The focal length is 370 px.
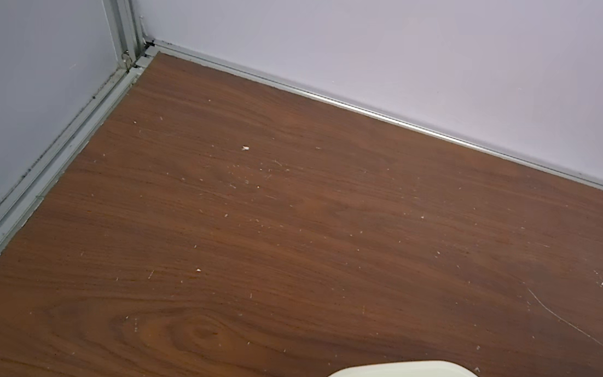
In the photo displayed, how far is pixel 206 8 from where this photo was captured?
1.862 feet

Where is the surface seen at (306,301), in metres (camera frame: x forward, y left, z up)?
(0.359, -0.006, -0.107)

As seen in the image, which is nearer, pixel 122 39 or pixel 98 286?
pixel 98 286

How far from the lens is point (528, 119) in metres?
0.551

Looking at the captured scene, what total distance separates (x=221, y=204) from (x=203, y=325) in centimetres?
13.4

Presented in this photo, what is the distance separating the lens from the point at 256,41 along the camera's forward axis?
57.9cm

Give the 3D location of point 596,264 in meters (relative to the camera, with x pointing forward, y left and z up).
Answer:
(0.454, -0.411, -0.097)

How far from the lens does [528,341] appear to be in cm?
36.2

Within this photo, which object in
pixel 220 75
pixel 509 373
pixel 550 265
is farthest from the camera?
pixel 220 75

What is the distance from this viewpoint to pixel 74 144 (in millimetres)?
459

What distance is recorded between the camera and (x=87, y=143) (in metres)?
0.458

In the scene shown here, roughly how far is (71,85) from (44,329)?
291 millimetres

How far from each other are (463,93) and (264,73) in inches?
11.86

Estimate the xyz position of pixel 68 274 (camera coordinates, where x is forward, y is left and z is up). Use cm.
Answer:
(34.9, 20.4, -7.4)

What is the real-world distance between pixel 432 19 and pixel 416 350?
397 millimetres

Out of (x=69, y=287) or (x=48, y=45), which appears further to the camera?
(x=48, y=45)

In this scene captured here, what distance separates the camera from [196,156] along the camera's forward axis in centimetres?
46.7

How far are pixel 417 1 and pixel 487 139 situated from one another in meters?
0.233

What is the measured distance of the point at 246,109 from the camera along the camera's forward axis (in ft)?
1.766

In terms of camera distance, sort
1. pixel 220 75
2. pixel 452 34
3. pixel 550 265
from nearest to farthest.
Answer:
1. pixel 550 265
2. pixel 452 34
3. pixel 220 75

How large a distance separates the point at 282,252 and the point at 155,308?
0.421ft

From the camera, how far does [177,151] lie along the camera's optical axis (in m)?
0.468
